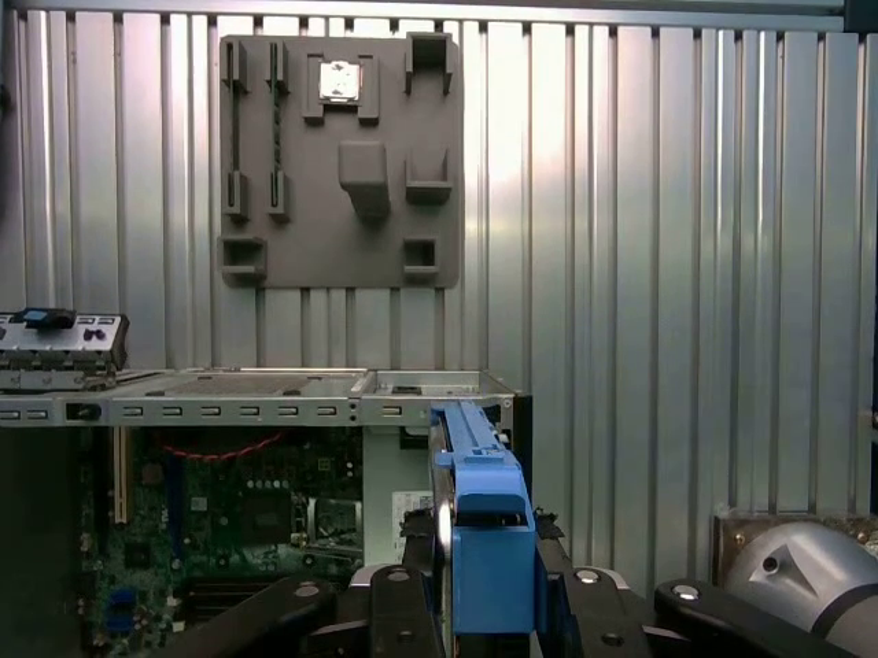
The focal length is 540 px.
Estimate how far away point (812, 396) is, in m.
0.512
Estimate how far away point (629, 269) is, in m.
0.499
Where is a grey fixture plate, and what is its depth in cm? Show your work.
Position in the image: (343, 129)
Edge pixels: (340, 39), (340, 285)
Size in the image = 285 - 39 = 246 px
True size: about 21.4 cm
Depth = focal length * true size / size in the image = 540 * 21.4 / 246 = 47.0 cm
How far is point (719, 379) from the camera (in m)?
0.506
